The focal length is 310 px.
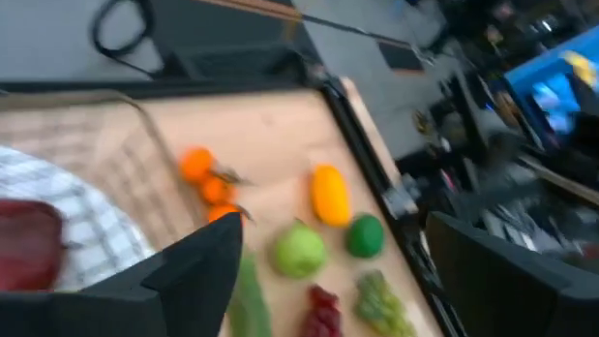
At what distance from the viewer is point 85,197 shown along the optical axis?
30.3cm

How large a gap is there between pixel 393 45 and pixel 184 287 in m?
4.66

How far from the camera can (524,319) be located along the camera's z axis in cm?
6.3

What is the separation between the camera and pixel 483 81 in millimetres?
1266

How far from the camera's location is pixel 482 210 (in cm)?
61.5

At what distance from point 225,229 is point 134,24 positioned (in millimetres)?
1677

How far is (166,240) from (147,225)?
0.03 meters

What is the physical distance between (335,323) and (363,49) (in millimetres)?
3421

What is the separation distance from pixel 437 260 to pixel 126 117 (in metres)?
0.37

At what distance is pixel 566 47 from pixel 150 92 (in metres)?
1.30

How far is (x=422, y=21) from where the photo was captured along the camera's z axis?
5.20 m

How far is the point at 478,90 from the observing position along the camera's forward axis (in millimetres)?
1268

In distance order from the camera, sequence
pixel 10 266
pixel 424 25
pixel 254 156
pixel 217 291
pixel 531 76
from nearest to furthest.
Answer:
pixel 217 291 → pixel 10 266 → pixel 254 156 → pixel 531 76 → pixel 424 25

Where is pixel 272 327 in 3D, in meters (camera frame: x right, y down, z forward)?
(-0.034, 0.201, 0.392)

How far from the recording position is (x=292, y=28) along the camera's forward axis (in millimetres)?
2503

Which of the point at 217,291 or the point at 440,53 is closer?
the point at 217,291

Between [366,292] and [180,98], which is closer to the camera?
[180,98]

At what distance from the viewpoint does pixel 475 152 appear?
1147 millimetres

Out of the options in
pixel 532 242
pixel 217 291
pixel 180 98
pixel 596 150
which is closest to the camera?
pixel 217 291

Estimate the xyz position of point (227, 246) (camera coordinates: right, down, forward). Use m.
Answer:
(-0.021, 0.022, 0.090)

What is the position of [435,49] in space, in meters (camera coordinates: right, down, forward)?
(2.027, -1.764, 4.629)

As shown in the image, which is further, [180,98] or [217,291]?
[180,98]

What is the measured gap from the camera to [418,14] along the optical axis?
17.252 ft
